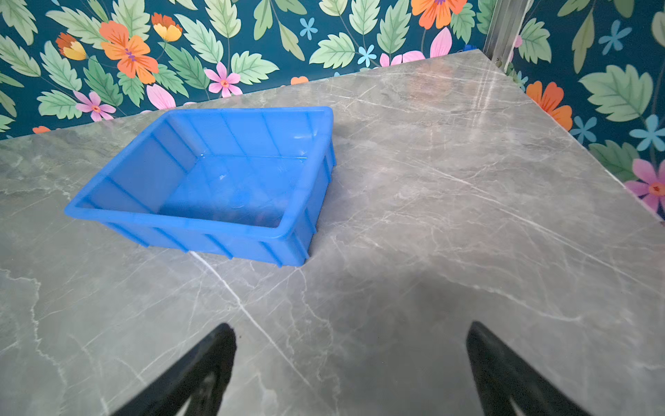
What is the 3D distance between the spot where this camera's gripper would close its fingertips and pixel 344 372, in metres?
0.07

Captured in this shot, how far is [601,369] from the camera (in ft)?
0.43

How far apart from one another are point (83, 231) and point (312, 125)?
0.28m

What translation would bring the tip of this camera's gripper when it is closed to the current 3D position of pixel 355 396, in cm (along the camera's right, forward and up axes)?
(0.8, 4.5, -5.9)

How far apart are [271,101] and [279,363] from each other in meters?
0.34

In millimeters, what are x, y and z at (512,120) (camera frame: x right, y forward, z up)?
(194, 270, 87)

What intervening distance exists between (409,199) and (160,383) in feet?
0.66

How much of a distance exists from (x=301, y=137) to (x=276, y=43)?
0.23 meters

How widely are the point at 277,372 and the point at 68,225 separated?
30.5cm

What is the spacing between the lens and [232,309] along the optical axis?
18.0 cm

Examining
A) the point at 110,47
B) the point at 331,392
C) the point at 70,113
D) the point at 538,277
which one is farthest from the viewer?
the point at 70,113

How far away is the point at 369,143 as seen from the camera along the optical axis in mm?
279

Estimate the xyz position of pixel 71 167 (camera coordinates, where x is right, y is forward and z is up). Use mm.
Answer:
(-401, 342, 46)

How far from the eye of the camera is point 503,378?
71 millimetres

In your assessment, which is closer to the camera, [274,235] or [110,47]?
[274,235]

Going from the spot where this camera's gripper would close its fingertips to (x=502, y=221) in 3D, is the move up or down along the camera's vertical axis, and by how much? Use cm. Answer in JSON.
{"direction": "up", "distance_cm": 3.5}

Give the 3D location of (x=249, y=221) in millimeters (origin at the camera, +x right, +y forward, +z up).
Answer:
(-92, 228, -18)

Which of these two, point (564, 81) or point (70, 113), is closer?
point (564, 81)

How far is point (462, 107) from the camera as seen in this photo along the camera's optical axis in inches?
11.72

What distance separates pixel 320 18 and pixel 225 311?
396 millimetres

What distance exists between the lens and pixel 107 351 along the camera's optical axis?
0.17m

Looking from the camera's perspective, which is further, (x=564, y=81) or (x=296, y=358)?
(x=564, y=81)

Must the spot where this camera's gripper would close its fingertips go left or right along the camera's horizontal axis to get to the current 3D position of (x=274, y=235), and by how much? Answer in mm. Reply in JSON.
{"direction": "left", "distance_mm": 42}

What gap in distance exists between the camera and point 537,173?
0.721ft

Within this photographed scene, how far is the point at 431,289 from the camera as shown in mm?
170

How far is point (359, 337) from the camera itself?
157mm

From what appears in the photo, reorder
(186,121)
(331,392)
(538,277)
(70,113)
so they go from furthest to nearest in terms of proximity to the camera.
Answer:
(70,113), (186,121), (538,277), (331,392)
